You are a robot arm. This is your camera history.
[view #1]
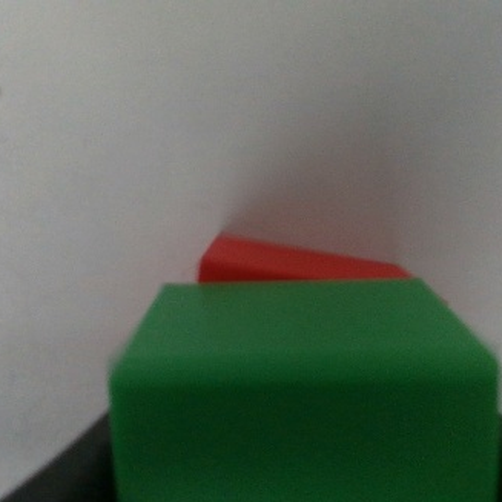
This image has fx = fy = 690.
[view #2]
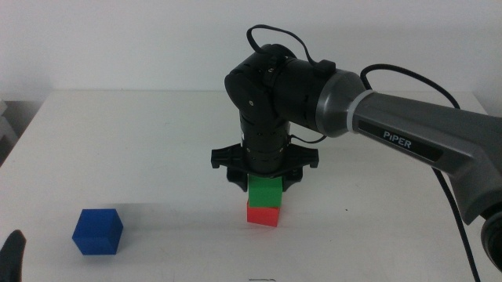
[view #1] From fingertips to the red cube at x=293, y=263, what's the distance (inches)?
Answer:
2.6 inches.
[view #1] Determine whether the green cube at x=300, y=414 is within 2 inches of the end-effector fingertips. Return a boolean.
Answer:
True
